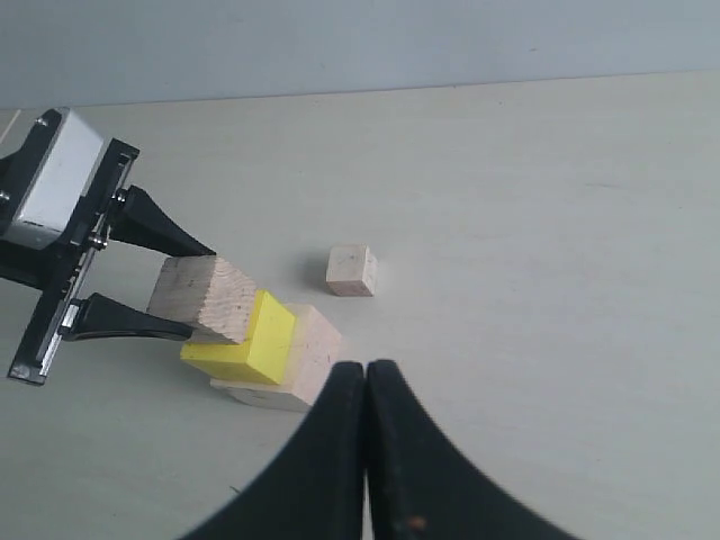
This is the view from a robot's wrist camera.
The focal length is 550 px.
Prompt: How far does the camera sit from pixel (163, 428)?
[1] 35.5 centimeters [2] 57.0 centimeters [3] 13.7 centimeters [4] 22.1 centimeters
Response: 2

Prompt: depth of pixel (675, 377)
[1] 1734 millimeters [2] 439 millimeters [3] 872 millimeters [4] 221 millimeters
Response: 2

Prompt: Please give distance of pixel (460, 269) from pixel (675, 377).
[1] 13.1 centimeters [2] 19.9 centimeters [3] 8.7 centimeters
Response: 2

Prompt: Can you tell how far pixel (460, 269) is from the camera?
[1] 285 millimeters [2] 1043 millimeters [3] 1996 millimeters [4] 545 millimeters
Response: 4

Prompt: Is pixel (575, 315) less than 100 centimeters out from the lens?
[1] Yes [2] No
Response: 1

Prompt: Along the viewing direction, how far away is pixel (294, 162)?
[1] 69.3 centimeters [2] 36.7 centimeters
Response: 1

